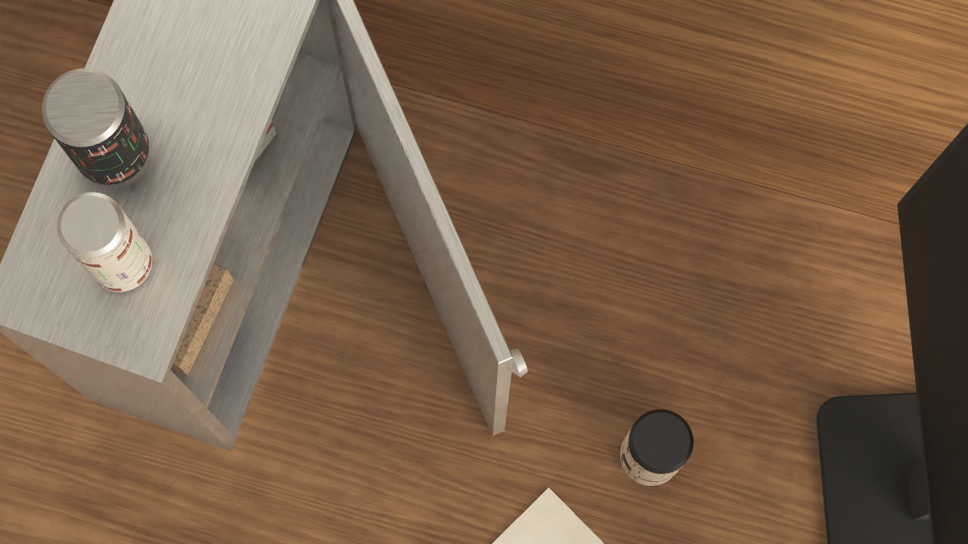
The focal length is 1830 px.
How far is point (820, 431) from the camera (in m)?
1.974
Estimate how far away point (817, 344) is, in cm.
200.5
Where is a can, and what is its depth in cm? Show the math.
Pixel: (95, 126)
Edges: (64, 151), (128, 102)
Size in the image = √((128 − 64)² + (151 − 102)²) = 81 px
Real size ≈ 6.4 cm
Depth = focal length × real size ÷ size in the image = 1830 × 6.4 ÷ 81 = 144.6 cm
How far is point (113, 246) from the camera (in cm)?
142.5
